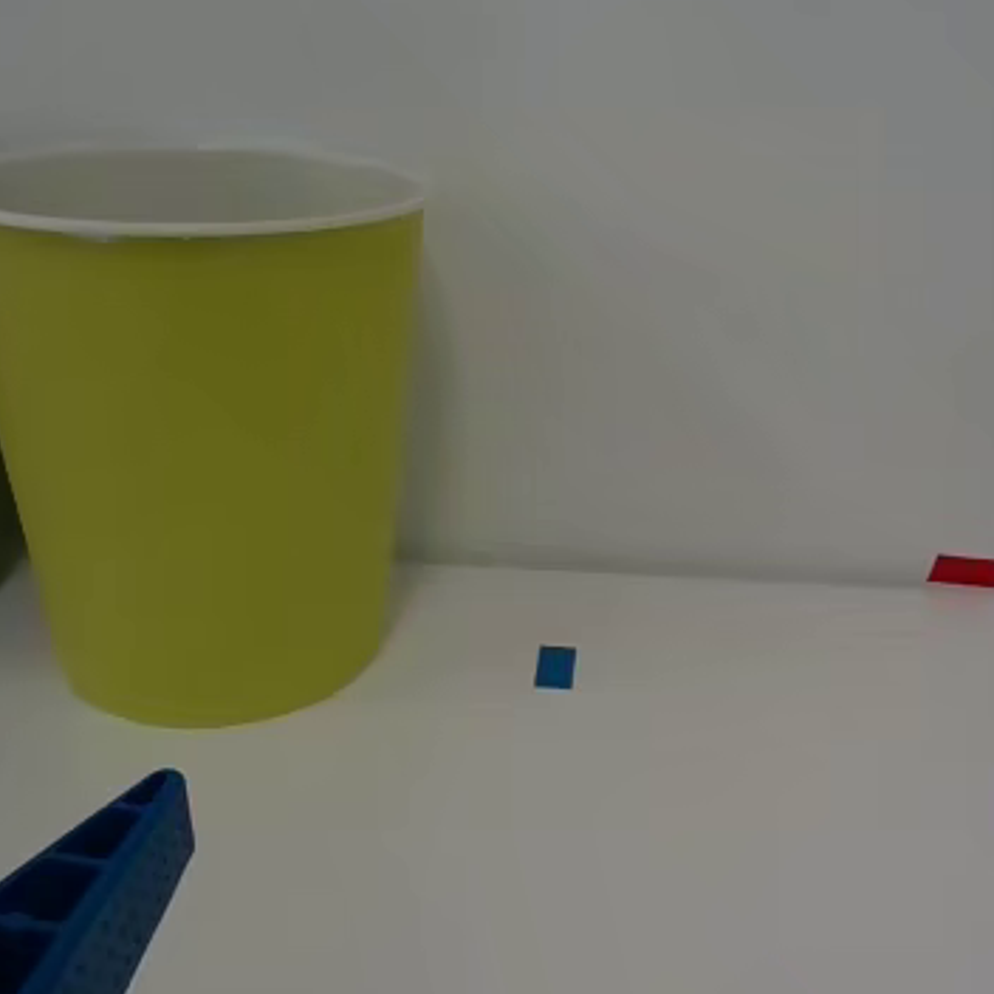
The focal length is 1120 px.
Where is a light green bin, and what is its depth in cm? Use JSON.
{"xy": [204, 439], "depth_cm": 44.5}
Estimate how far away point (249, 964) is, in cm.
38.4
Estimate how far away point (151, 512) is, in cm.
46.0
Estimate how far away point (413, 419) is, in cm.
62.4
